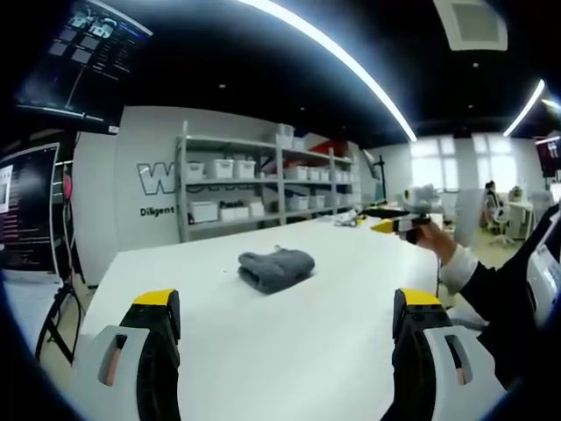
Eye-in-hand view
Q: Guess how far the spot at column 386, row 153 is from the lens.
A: ~530.0 cm.
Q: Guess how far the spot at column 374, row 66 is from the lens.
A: ~210.6 cm.
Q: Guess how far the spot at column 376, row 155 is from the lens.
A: ~562.8 cm.
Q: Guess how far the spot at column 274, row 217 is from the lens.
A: ~298.2 cm.
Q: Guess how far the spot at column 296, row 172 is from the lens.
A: ~328.5 cm.
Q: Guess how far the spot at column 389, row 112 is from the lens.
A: ~365.9 cm.
